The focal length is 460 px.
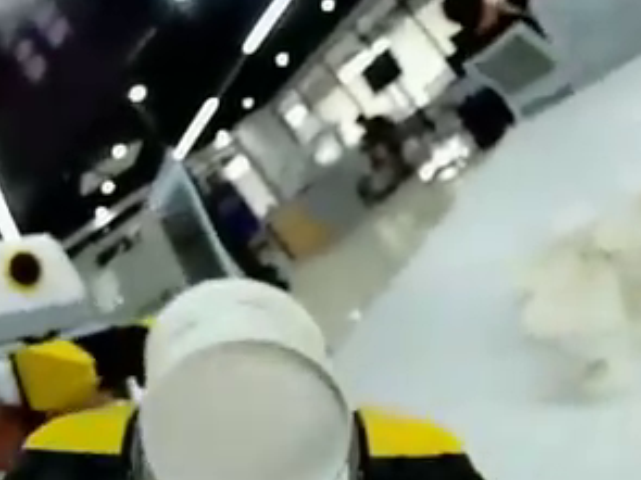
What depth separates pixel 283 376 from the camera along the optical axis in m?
0.100

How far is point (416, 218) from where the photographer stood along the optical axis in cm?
425.4

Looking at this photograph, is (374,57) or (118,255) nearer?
(374,57)

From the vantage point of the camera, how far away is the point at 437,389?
1.483 feet

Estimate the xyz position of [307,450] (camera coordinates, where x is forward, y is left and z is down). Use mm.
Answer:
(99, 2, 49)

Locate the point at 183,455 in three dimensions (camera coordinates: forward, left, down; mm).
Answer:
(92, 29, 49)

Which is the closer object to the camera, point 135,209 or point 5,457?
point 5,457

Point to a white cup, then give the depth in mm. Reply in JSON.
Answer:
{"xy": [246, 431], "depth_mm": 97}

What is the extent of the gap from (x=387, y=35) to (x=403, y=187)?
71.56 inches

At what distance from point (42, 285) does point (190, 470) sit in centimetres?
20.3

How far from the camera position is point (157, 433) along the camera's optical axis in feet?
0.303

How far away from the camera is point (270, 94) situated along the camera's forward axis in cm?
545.1

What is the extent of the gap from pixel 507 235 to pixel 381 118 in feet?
15.747

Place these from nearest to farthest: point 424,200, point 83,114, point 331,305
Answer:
point 83,114 → point 331,305 → point 424,200

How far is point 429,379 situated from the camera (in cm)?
48.4

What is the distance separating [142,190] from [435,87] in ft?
12.854

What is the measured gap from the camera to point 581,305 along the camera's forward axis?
278 millimetres

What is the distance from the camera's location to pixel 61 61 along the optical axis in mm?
608
